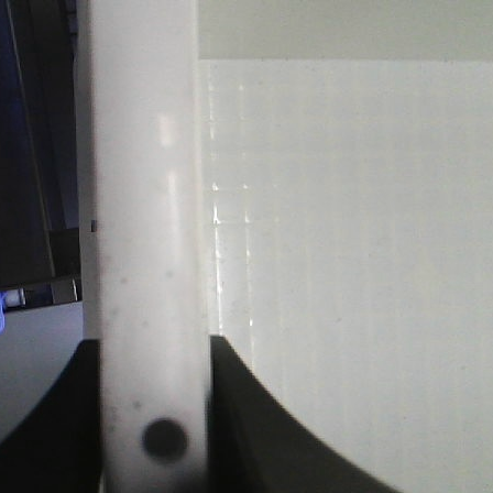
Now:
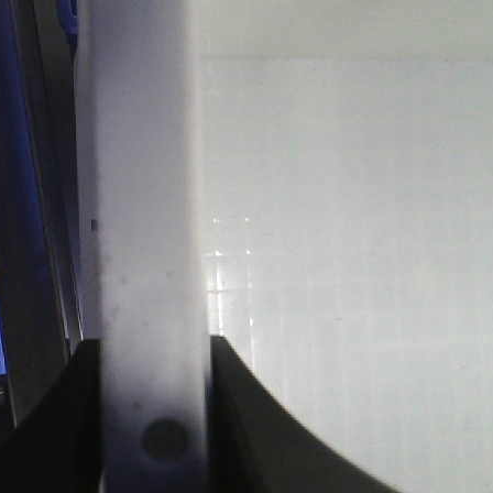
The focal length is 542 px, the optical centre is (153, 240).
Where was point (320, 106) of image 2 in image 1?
[319, 109]
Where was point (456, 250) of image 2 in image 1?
[454, 252]
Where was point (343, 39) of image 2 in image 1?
[342, 43]
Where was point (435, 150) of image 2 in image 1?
[433, 153]
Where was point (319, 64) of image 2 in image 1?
[318, 68]
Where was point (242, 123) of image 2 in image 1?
[241, 127]
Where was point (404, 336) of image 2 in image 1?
[402, 338]
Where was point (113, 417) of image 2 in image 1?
moved
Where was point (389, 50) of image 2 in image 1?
[387, 53]
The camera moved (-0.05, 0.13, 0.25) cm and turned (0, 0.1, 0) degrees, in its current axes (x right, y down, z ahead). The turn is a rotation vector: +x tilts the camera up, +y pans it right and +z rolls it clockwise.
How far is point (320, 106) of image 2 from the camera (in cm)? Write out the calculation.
In image 1: (319, 109)
Lens distortion: small
With the camera's turn undone = (319, 109) rotated by (0, -0.1, 0) degrees = (318, 109)
Shift in y = 109 - 106 = 3 px, too small to triangulate
Depth by eye ≈ 30.2 cm
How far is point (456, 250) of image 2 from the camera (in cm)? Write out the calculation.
In image 1: (454, 252)
Lens distortion: small
With the camera's turn undone = (454, 252) rotated by (0, -0.1, 0) degrees = (453, 252)
Shift in x = 453 - 456 = -3 px, too small to triangulate
Depth by eye ≈ 32.4 cm
